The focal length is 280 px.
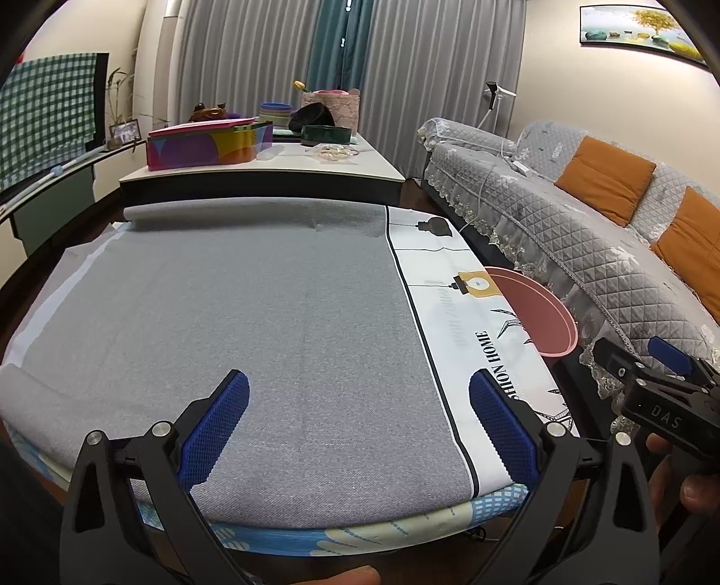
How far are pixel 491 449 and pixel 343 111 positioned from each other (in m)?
1.04

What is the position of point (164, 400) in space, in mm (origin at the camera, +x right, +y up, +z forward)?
(-169, -93, 183)

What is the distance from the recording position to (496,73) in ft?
5.39

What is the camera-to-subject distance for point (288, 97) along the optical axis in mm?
1740

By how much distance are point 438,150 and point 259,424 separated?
179.2cm

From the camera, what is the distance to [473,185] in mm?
1140

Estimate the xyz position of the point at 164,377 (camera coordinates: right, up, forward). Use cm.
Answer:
(-18.1, -7.8, 20.1)

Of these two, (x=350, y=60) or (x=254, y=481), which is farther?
(x=350, y=60)

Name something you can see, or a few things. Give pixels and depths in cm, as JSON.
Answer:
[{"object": "grey cloth", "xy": [234, 315], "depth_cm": 28.1}]

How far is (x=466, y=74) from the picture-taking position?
1.70 m

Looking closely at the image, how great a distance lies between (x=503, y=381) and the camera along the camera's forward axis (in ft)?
0.82

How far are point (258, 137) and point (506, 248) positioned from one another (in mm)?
875

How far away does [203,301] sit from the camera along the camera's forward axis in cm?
29.1

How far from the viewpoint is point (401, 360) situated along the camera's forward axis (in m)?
0.27

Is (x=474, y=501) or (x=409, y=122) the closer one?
(x=474, y=501)

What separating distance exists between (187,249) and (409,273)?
0.35 m

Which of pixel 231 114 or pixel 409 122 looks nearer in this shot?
pixel 231 114

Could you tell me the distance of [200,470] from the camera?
0.06 meters
